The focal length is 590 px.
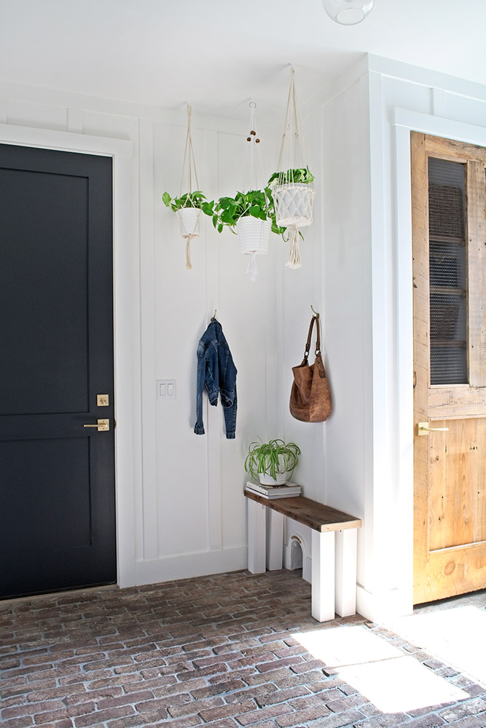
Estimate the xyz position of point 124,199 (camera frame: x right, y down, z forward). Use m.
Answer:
(-0.63, -0.89, 3.18)

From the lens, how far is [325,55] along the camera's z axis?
2729mm

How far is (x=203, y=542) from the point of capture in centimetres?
334

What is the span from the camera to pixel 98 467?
3150 mm

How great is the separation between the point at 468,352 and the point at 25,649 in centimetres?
244

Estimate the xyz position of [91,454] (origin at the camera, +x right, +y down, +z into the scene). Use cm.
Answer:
(-80, 48, 313)

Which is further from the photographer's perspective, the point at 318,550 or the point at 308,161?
the point at 308,161

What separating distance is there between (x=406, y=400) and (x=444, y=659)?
109 cm

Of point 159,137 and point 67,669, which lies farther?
point 159,137

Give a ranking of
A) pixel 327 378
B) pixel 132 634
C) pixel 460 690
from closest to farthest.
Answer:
pixel 460 690 → pixel 132 634 → pixel 327 378

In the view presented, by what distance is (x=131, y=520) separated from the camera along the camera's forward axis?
3.17 metres

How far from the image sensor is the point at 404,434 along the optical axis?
2764mm

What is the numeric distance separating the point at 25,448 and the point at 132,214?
1356mm

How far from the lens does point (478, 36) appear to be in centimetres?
259

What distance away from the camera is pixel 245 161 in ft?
11.3

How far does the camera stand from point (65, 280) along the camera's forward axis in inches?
122

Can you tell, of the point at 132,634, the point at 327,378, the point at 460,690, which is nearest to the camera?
the point at 460,690

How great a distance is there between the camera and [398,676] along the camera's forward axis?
2.20 metres

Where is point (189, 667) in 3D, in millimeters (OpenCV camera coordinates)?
(-205, 1175, 2287)

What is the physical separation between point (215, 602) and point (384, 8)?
2754mm

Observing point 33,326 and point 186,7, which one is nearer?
point 186,7

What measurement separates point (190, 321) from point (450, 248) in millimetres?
1423

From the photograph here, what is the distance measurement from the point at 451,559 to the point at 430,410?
749 millimetres
